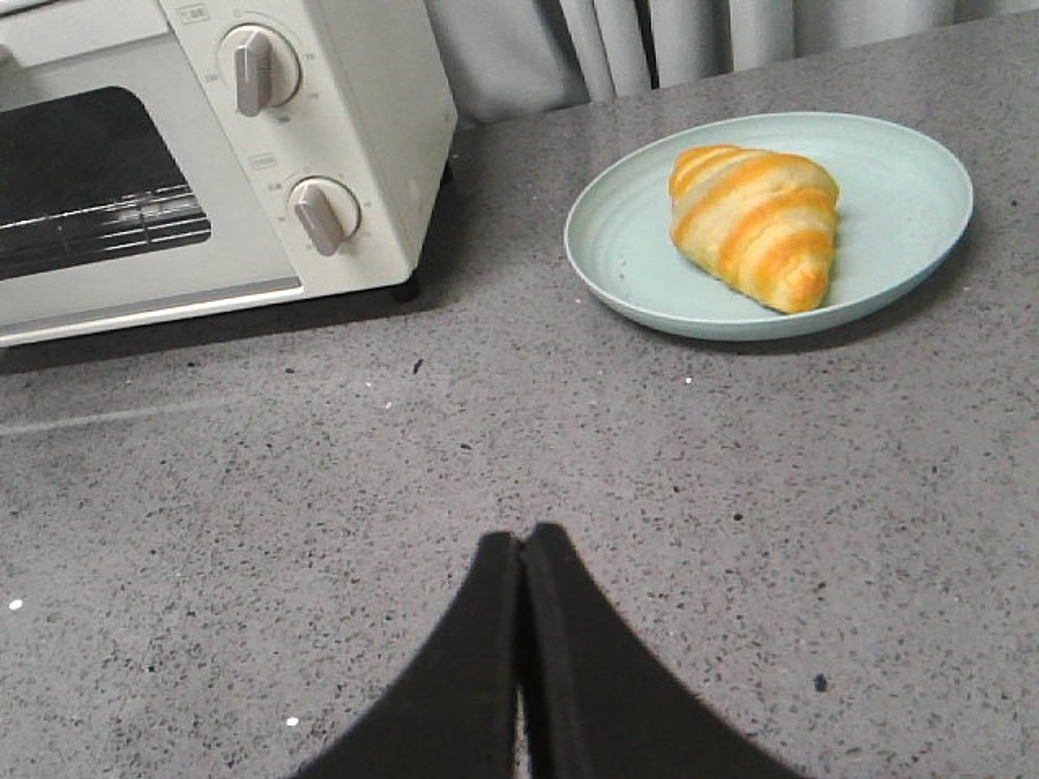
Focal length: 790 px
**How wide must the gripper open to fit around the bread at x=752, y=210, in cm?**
8.1

